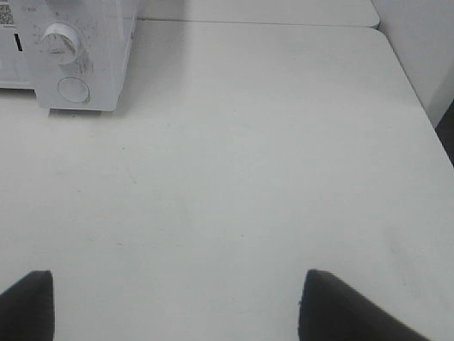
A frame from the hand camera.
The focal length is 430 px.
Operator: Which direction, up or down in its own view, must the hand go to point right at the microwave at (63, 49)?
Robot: Up.
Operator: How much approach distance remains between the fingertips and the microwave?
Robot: 36.1 centimetres.
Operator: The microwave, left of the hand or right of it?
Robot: Left.
